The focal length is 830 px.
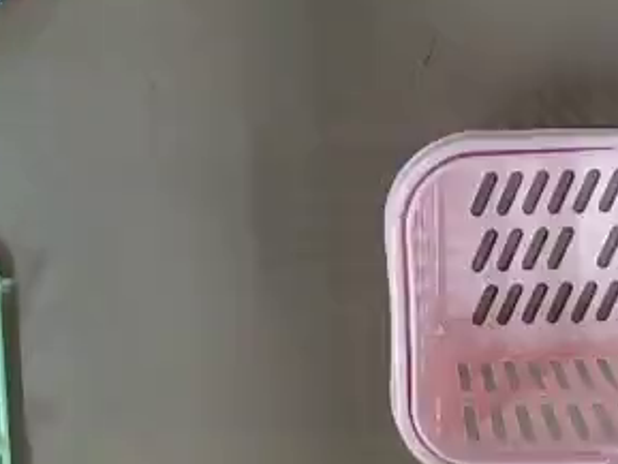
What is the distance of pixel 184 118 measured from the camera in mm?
595

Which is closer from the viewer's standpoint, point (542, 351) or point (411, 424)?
point (411, 424)

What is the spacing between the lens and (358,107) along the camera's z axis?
1.898 ft

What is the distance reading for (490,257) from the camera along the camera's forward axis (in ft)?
1.930

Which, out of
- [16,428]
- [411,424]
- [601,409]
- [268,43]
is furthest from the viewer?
[16,428]

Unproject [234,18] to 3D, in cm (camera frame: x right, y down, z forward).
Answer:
(-5.0, -14.6, 57.5)

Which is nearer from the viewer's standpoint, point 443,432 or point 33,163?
point 443,432

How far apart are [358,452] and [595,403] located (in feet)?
0.650

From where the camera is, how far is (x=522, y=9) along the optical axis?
54.9 centimetres

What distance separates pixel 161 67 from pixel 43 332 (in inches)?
8.69

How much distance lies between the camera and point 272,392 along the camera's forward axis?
2.082ft

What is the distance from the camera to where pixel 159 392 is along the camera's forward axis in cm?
64.6

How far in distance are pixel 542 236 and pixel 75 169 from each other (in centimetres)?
33.8

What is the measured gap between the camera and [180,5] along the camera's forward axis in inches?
22.74

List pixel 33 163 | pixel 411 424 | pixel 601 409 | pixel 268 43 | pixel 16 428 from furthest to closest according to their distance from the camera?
pixel 16 428 > pixel 33 163 > pixel 268 43 > pixel 601 409 > pixel 411 424

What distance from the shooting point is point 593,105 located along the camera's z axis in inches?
21.96

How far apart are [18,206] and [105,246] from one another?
69 millimetres

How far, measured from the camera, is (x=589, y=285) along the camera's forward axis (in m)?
0.585

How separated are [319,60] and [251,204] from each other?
0.113 meters

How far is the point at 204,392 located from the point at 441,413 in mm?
215

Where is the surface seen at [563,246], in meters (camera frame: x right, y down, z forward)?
(0.184, 0.011, 0.581)

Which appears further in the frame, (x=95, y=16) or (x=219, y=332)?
(x=219, y=332)

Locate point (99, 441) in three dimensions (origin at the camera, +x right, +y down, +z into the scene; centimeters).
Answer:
(-16.0, 16.3, 66.1)
